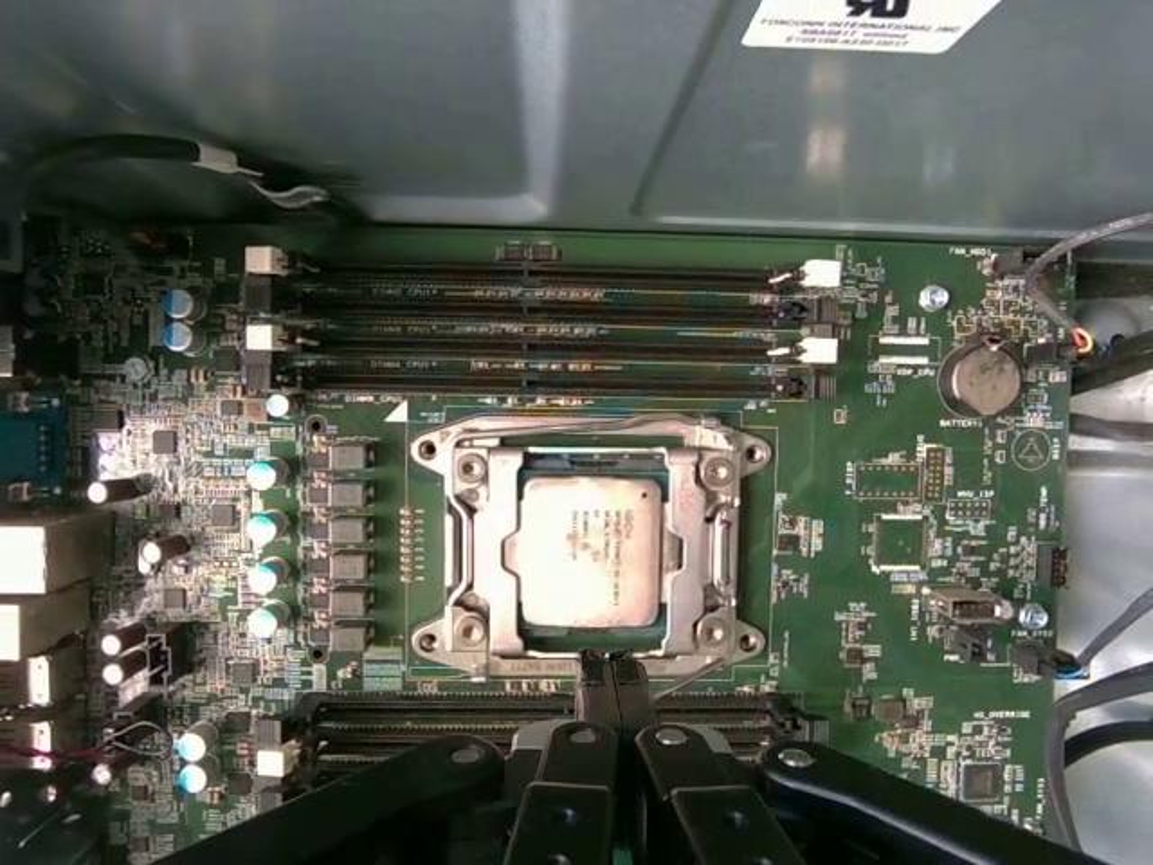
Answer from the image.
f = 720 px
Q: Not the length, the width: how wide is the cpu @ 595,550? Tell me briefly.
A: The cpu @ 595,550 has a width of 4.4 centimeters.
